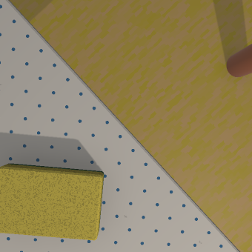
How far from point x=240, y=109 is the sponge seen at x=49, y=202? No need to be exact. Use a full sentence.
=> Taking depth into account, the sponge seen at x=49, y=202 and point x=240, y=109 are 1103 millimeters apart.
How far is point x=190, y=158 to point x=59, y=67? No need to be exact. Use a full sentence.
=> The segment joining point x=190, y=158 and point x=59, y=67 has a length of 1018 millimeters.
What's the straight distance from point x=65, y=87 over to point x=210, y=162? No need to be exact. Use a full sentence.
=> The 3D distance between point x=65, y=87 and point x=210, y=162 comes to 1040 millimeters.
